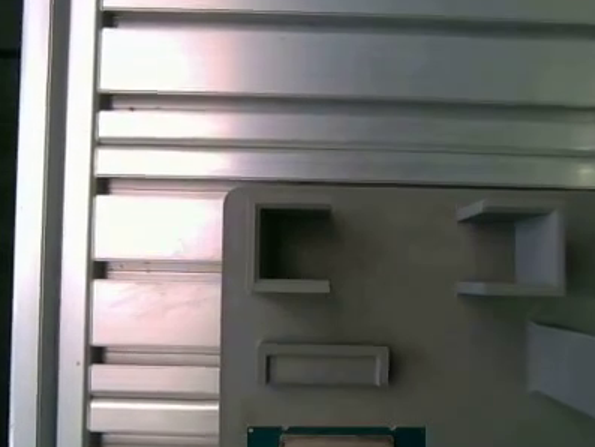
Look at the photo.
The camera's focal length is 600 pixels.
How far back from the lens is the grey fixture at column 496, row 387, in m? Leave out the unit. 0.27
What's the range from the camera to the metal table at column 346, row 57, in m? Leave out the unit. 0.29
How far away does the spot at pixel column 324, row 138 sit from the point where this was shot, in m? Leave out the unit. 0.28
